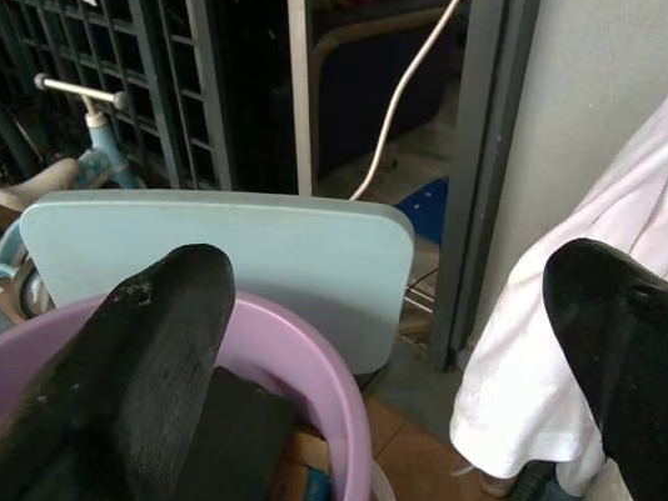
### How far into the scene is pixel x=521, y=305, counting from the camera? Use m. Digits only.
0.284

### Is pixel x=123, y=36 more remote from the camera than pixel x=627, y=31? Return a boolean.
True

### What's the camera's distance to pixel x=363, y=417? Use m. Digits only.
0.341

### Is pixel x=38, y=257 in front of pixel x=325, y=415, as seen from the camera? Return a boolean.
False

### i need the depth for pixel x=215, y=301
Use m. Digits only.
0.095

### Could you work out the distance between pixel x=363, y=417 and pixel x=627, y=31? Use m. Digits only.
0.620

